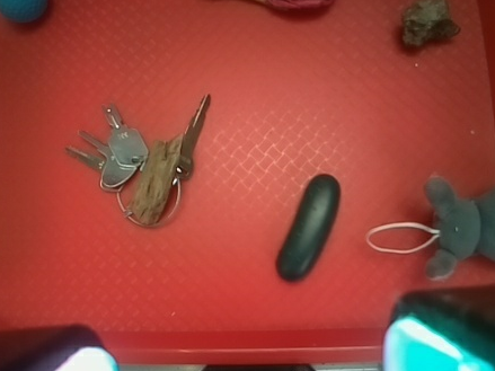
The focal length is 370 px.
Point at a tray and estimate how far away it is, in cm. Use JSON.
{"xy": [252, 302], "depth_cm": 25.0}
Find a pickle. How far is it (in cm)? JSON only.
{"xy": [309, 228], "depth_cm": 23.6}
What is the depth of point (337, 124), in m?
0.253
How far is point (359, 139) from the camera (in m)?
0.252
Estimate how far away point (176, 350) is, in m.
0.236
